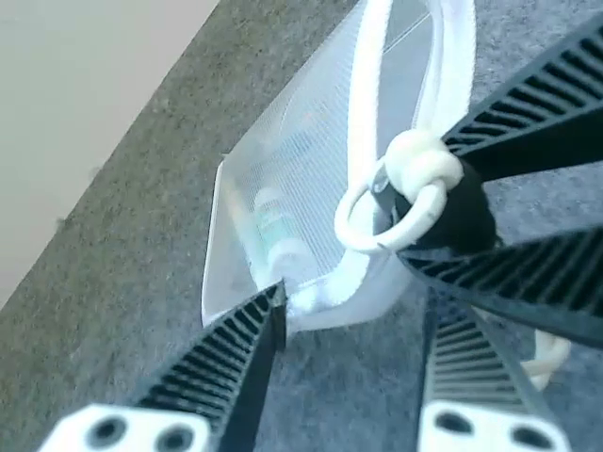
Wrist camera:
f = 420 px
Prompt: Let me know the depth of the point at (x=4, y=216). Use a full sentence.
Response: The point at (x=4, y=216) appears at a camera distance of 0.404 m.

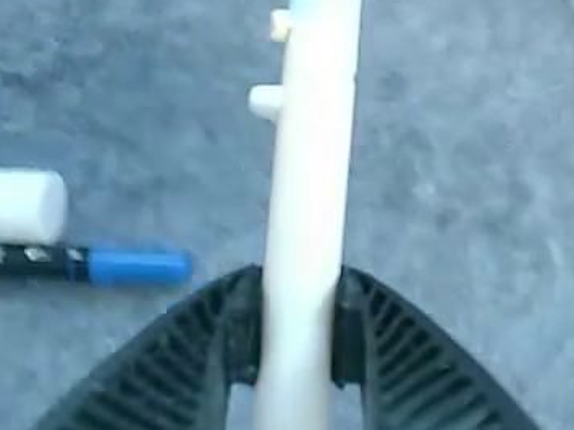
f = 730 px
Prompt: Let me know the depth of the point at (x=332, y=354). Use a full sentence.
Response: The point at (x=332, y=354) appears at a camera distance of 0.128 m.

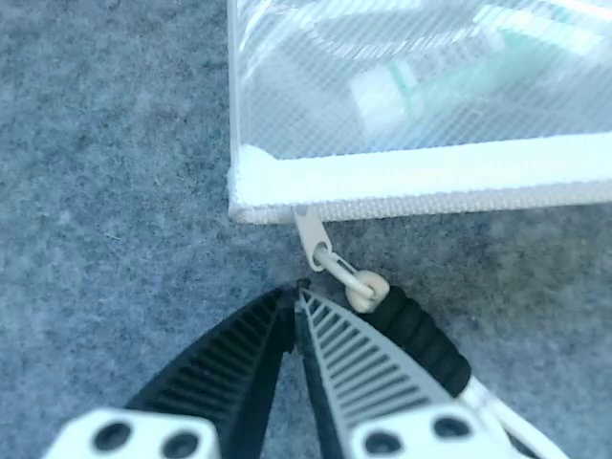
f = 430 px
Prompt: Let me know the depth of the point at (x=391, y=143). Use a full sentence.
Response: The point at (x=391, y=143) appears at a camera distance of 0.121 m.

